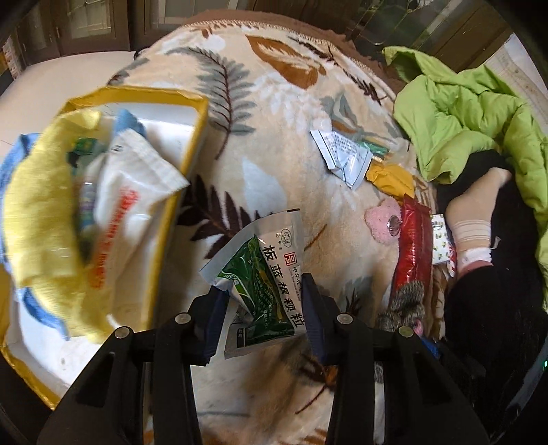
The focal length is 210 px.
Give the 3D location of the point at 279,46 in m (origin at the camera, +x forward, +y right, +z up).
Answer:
(0.266, 0.027, 0.306)

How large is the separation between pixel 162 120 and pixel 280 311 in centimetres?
19.8

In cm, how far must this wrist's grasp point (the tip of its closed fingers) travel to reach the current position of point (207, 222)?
7.5

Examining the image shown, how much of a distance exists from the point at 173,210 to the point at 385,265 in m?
0.22

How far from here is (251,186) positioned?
0.630ft

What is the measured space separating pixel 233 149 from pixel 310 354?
8.32 inches

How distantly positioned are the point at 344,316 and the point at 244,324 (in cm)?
5.8

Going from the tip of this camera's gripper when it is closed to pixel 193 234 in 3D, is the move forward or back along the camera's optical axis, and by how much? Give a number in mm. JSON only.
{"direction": "forward", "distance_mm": 39}

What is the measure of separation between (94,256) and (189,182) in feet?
0.34

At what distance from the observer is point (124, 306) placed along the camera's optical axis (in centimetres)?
13.1

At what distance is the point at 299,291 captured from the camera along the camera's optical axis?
0.11 meters

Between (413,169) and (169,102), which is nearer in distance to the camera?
(169,102)

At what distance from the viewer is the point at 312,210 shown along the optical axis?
20.2cm

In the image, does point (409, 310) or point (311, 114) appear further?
point (311, 114)

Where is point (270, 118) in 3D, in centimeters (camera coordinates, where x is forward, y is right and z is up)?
(21.8, 0.8, 12.0)

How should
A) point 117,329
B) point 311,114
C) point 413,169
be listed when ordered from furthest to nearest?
1. point 413,169
2. point 311,114
3. point 117,329

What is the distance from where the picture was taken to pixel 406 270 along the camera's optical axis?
0.20 m

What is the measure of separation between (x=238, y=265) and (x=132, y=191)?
3.16 inches

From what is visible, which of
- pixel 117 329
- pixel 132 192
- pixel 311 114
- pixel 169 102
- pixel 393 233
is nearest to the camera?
pixel 117 329

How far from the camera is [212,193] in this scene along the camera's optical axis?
181 mm

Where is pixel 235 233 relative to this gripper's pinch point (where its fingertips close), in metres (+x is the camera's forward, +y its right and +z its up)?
(0.049, -0.024, 0.027)

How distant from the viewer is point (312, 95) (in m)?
0.24

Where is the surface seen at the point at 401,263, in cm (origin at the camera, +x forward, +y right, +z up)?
(20.5, 16.1, -4.5)

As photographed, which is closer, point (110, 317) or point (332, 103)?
point (110, 317)

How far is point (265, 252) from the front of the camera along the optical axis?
11.2 centimetres

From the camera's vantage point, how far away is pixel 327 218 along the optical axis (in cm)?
20.7

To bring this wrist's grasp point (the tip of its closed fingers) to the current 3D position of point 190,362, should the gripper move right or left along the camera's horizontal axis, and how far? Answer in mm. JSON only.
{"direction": "left", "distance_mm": 27}
